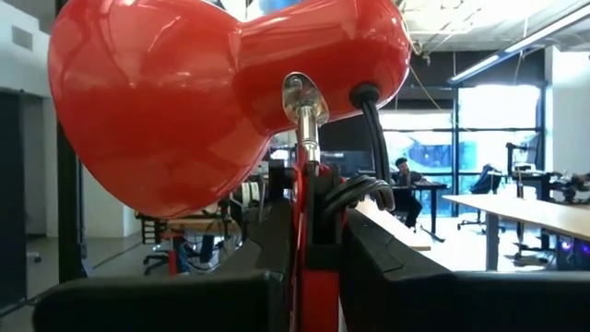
From this vantage point, how far off is the spot at 436,104? I need it in m. Around 4.54 m
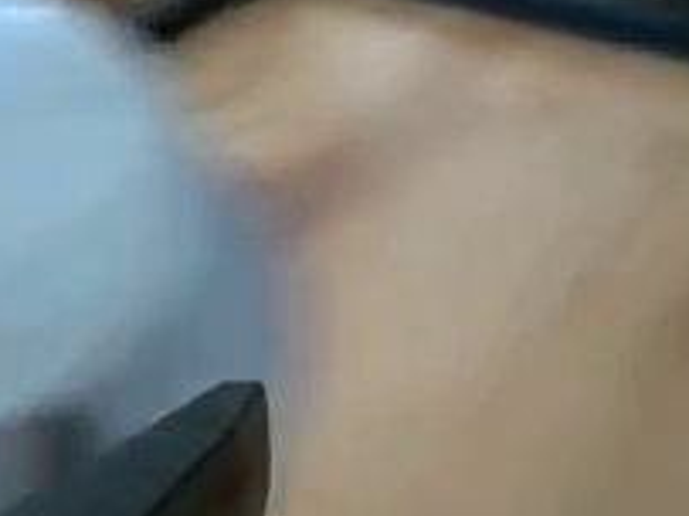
From this vantage point, how far off is the spot at 436,120? I need it in m. Around 0.48 m
